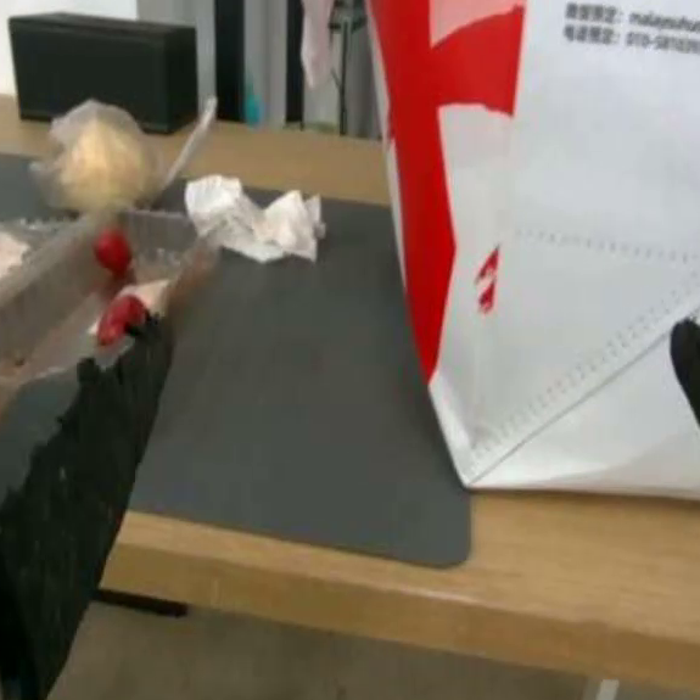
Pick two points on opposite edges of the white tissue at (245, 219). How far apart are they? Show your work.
Physical span ≈ 11.5 cm
Opposite edges: (187, 208), (322, 235)
Span in pixels = √((322 − 187)² + (235 − 208)²) = 138 px
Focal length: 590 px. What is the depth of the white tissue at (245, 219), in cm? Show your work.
Distance from the camera = focal length × physical span ÷ span in pixels = 590 × 11.5 ÷ 138 = 49.2 cm
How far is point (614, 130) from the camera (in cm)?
23.6
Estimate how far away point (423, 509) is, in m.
0.281
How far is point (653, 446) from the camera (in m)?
0.276
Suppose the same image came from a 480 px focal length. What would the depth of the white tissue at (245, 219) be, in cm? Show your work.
Distance from the camera = focal length × physical span ÷ span in pixels = 480 × 11.5 ÷ 138 = 40.0 cm
